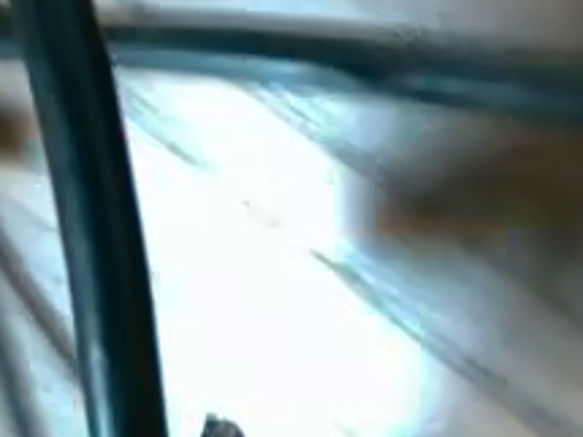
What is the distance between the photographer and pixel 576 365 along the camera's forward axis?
0.110 m

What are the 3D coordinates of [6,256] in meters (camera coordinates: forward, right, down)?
(0.136, -0.046, 0.006)

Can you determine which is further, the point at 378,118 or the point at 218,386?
the point at 218,386

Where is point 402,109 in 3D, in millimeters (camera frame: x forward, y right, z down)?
(104, 12, -12)

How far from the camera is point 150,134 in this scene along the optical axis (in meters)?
0.117

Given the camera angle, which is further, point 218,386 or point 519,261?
point 218,386

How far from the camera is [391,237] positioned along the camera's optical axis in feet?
0.364

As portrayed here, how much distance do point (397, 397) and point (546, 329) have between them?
0.022 meters

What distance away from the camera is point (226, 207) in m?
0.117

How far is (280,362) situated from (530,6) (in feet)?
0.190

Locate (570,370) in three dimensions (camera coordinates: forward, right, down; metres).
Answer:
(0.110, 0.032, 0.018)

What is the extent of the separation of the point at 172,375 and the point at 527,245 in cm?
5.6

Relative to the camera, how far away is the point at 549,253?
105 mm

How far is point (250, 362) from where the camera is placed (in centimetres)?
12.7

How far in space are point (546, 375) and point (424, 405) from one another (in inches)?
0.64

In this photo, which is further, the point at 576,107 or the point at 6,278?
the point at 6,278

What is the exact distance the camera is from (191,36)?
0.109 metres

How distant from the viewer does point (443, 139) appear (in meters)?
0.103

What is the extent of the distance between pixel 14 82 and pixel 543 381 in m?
0.080

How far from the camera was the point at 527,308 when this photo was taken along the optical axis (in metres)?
0.109

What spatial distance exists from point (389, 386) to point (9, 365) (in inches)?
2.60
